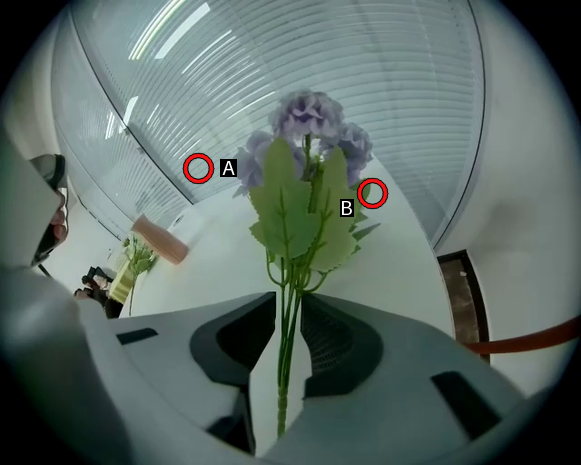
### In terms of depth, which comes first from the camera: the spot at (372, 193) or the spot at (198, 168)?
the spot at (372, 193)

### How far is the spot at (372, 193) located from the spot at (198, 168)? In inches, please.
~21.4 inches

